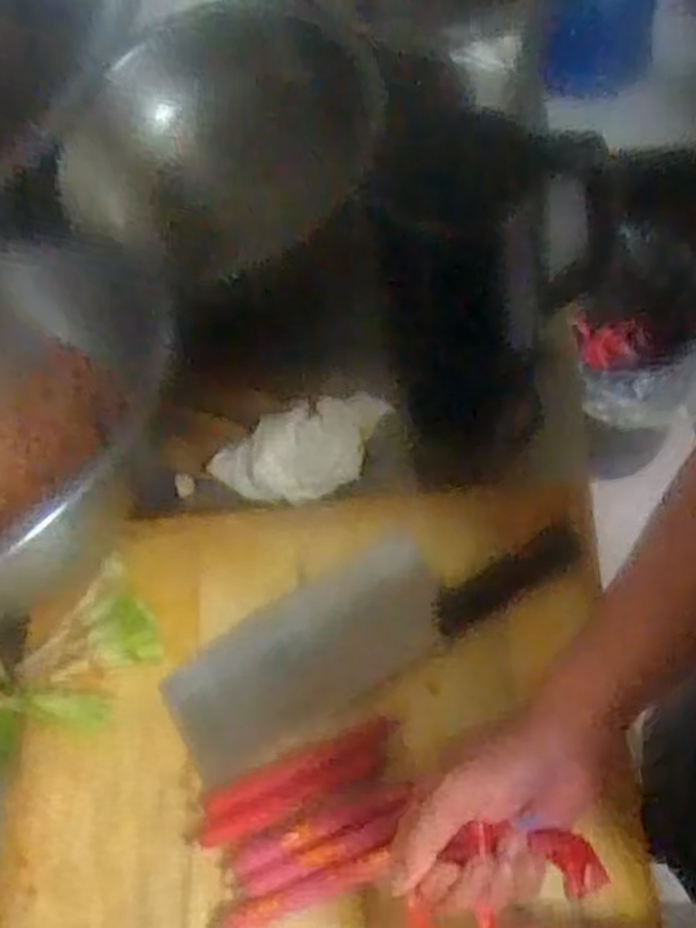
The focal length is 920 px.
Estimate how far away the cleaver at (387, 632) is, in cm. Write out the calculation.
Edges: (182, 740), (566, 521)
Real span ≈ 33.4 cm
Apparent span = √((566 − 182)² + (740 − 521)²) = 442 px
Distance from the camera = focal length × real span / apparent span = 920 × 33.4 / 442 = 69.5 cm
